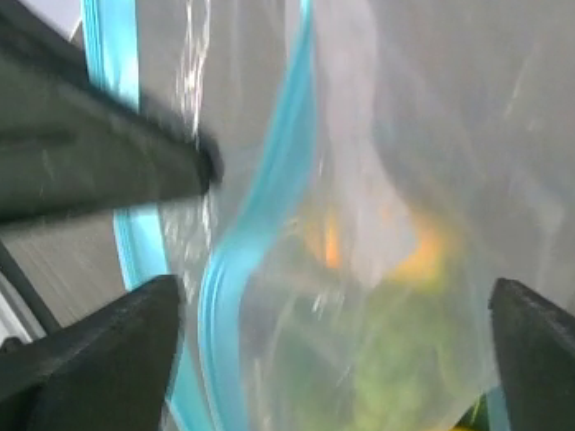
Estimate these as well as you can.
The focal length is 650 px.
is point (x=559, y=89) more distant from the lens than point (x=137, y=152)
Yes
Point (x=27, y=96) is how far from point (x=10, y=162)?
That's roughly 0.020 metres.
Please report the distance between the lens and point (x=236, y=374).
It's roughly 0.188 metres from the lens.
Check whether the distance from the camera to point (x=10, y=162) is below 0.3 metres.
Yes
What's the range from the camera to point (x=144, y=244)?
The depth is 0.186 metres.
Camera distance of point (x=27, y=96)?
Close to 0.166 metres.
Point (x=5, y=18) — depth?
The depth is 0.172 metres.
